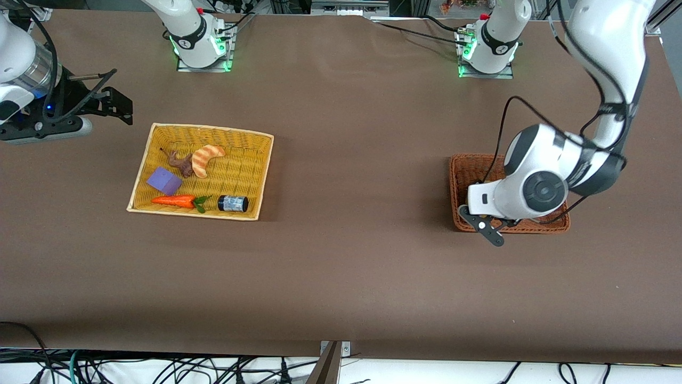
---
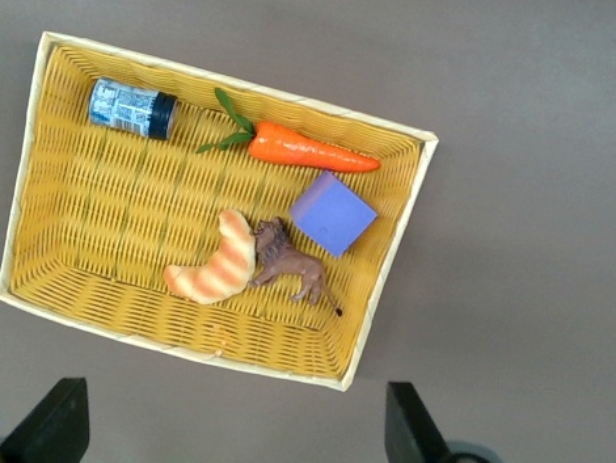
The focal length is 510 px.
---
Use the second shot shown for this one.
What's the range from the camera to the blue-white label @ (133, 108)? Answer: approximately 0.476 m
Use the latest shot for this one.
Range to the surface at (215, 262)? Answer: approximately 0.549 m
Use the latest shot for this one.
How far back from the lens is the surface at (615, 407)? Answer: approximately 0.663 m
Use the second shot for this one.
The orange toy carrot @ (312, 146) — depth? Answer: approximately 0.524 m
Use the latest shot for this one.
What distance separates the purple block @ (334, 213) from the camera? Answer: approximately 0.508 m
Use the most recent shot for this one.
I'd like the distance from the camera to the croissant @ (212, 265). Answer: approximately 0.551 m
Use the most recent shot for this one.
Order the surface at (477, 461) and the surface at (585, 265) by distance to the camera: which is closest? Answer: the surface at (477, 461)
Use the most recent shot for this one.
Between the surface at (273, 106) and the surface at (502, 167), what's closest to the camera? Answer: the surface at (273, 106)
